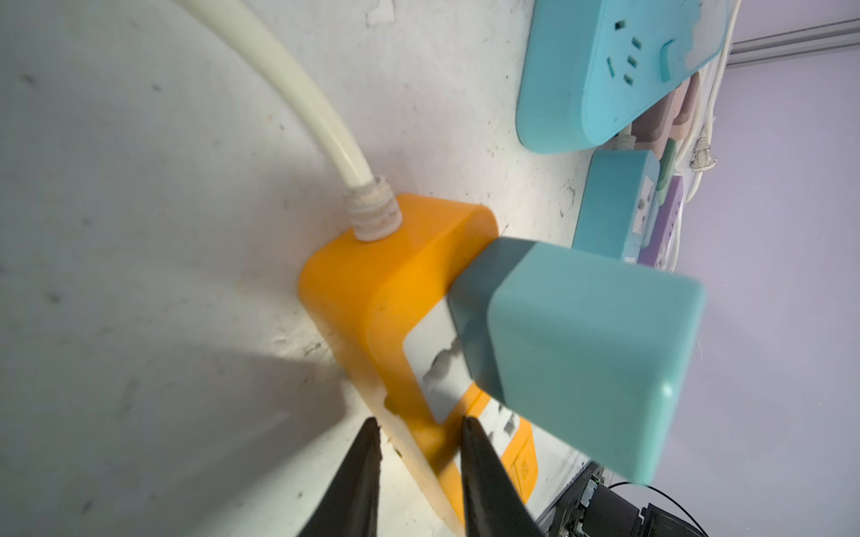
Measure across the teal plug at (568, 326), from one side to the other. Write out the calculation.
Real size ≈ 4.2 cm
Edges: (541, 427), (589, 253)
Size in pixels = √((589 - 541)² + (427 - 253)²) = 180 px
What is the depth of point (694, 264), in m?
0.616
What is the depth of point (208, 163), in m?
0.062
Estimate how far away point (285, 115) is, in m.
0.070
